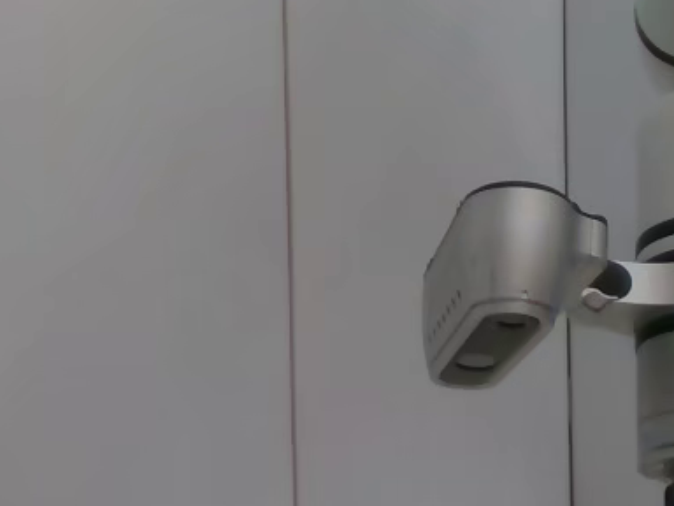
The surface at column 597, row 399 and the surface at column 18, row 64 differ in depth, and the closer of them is the surface at column 18, row 64.
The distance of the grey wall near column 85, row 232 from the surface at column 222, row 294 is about 102 millimeters.
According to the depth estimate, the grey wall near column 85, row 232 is 548 millimeters from the camera.
